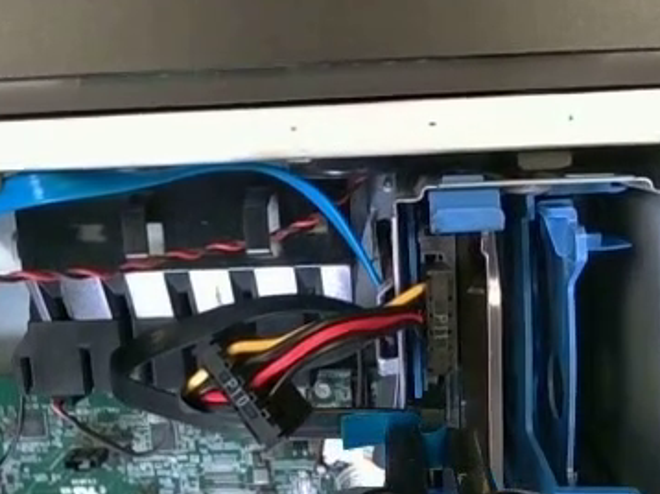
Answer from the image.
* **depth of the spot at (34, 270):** 23.2 centimetres
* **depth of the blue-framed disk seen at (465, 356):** 17.4 centimetres
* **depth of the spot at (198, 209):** 22.0 centimetres
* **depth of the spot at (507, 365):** 21.2 centimetres
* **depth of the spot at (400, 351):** 21.8 centimetres
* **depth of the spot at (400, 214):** 17.9 centimetres
